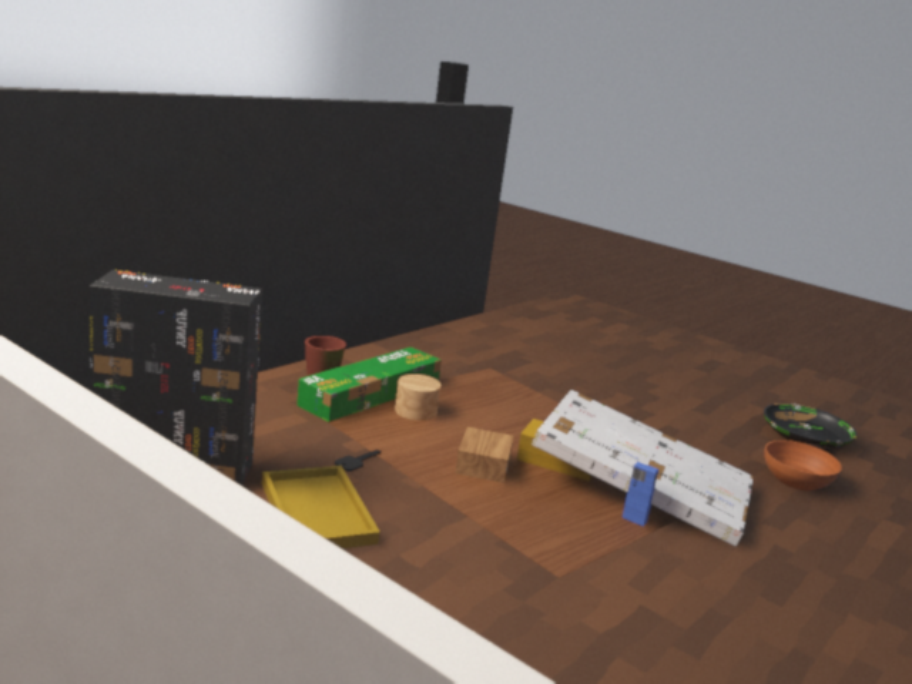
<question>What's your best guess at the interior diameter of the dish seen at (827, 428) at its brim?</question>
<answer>4.2 inches</answer>
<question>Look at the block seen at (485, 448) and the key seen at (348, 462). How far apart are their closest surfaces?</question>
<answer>3.2 inches</answer>
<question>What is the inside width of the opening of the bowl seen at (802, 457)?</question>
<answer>3.1 inches</answer>
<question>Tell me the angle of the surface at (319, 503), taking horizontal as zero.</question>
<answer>0 degrees</answer>
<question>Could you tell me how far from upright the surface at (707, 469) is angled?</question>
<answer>79 degrees</answer>
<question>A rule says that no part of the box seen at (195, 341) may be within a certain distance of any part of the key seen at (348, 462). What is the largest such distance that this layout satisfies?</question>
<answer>3.2 inches</answer>
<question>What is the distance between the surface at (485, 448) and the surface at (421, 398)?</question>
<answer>5.0 inches</answer>
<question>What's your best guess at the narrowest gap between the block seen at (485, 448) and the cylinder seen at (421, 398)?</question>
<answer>3.0 inches</answer>
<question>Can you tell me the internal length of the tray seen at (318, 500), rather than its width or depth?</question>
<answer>4.4 inches</answer>
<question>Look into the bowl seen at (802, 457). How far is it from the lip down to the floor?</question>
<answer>0.9 inches</answer>
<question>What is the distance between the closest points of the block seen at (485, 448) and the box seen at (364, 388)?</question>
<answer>5.3 inches</answer>
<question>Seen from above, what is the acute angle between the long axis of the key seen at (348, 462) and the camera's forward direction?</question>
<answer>38 degrees</answer>
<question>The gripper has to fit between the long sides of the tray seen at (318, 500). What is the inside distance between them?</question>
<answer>2.6 inches</answer>
